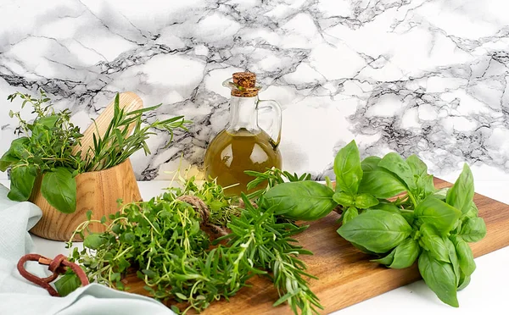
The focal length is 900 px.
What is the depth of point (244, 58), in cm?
126.2
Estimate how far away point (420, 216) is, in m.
0.987
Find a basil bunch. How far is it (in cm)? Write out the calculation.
Location: (395, 214)
Edges: (280, 184), (478, 240)
Apparent size = sqrt((478 - 280)^2 + (240 - 184)^2) = 206 px
Physical size: about 22.8 cm
Depth = focal length * physical size / apparent size = 900 * 22.8 / 206 = 99.6 cm
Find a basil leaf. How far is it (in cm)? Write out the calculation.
Location: (376, 230)
Edges: (338, 231), (411, 229)
Apparent size = sqrt((411 - 338)^2 + (231 - 229)^2) = 73 px
Physical size: about 7.9 cm
Depth = focal length * physical size / apparent size = 900 * 7.9 / 73 = 97.4 cm
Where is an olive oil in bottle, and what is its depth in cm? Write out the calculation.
Location: (243, 139)
Edges: (232, 195), (254, 74)
Apparent size = sqrt((254 - 232)^2 + (195 - 74)^2) = 123 px
Physical size: about 16.2 cm
Depth = focal length * physical size / apparent size = 900 * 16.2 / 123 = 118.5 cm
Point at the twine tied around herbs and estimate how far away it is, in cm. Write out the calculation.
Location: (207, 214)
Edges: (176, 198), (230, 231)
Apparent size = sqrt((230 - 176)^2 + (231 - 198)^2) = 63 px
Physical size: about 7.2 cm
Depth = focal length * physical size / apparent size = 900 * 7.2 / 63 = 102.9 cm
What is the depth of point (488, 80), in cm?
132.9
